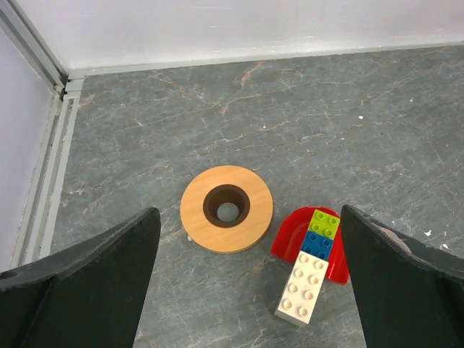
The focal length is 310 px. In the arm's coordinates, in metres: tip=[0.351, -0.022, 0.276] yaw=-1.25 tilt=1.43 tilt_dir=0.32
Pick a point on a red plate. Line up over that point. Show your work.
Red plate: at (293, 228)
Going straight down, the gripper lands at: (254, 304)
Error right in the picture ≈ 0.051 m
Error up in the picture ≈ 0.085 m
Picture right, in the arm's axes = (cos(yaw), sin(yaw)) = (cos(-1.25), sin(-1.25)) = (0.315, -0.949)
Picture up, in the arm's axes = (-sin(yaw), cos(yaw)) = (0.949, 0.315)
Move = error right × picture right + error up × picture up = 0.051 × (0.315, -0.949) + 0.085 × (0.949, 0.315) = (0.097, -0.022) m
Goal = tip + move = (0.351, -0.022) + (0.097, -0.022) = (0.448, -0.044) m
Distance to move = √(0.097² + (-0.022)²) = 0.099 m
Lined up before moving (within 0.02 m)? 0.099 ≥ 0.02, so no
